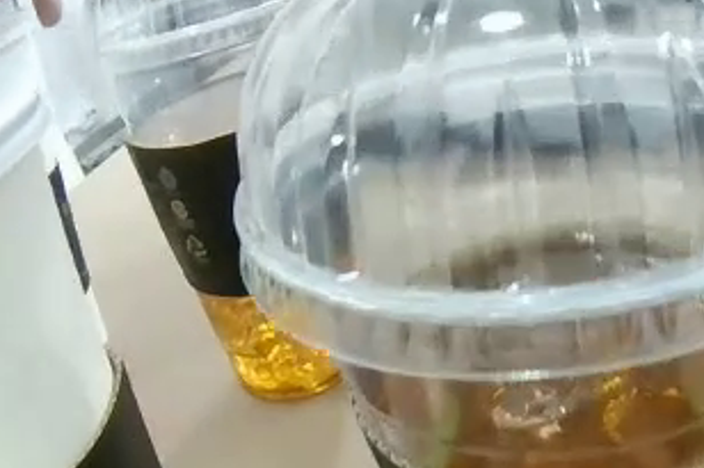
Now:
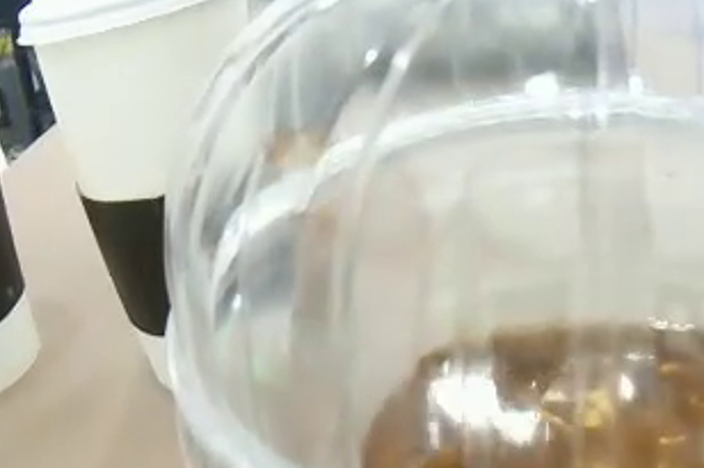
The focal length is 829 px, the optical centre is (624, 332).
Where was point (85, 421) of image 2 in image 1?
out of view
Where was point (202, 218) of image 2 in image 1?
moved
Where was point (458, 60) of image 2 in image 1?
moved
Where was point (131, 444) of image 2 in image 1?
out of view
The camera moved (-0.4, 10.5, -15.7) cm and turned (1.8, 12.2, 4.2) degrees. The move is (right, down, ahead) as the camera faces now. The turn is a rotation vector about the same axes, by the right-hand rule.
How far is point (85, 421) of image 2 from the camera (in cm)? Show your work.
In image 1: out of view, so can't triangulate
Estimated depth ≈ 28.7 cm
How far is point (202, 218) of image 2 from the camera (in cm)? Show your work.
In image 1: it moved, so can't triangulate
Estimated depth ≈ 7.7 cm
